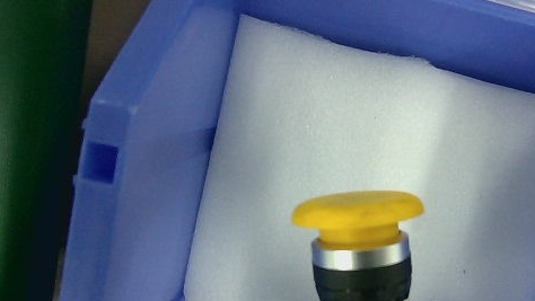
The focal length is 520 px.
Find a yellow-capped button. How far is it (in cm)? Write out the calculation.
Position in the image: (358, 220)
Endpoints: (298, 225), (417, 216)
Size in the image = sqrt((417 - 298)^2 + (225 - 216)^2) = 119 px
Physical size: about 3.5 cm
Distance = focal length * physical size / size in the image = 520 * 3.5 / 119 = 15.3 cm
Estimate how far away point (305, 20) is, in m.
0.234
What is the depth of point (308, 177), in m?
0.250
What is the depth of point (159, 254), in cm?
19.9
